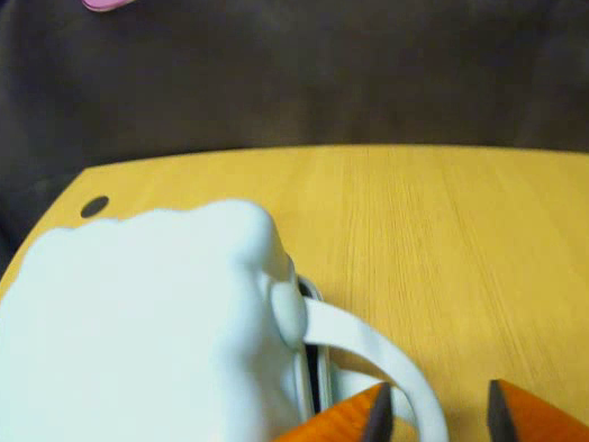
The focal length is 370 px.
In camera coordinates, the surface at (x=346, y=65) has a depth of 47 centimetres.
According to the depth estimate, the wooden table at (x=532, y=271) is 29 centimetres from the camera.
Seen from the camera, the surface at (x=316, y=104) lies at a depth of 52 centimetres.
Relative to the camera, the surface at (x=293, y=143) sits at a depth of 57 centimetres.
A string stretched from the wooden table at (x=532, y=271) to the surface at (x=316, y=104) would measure 40 centimetres.
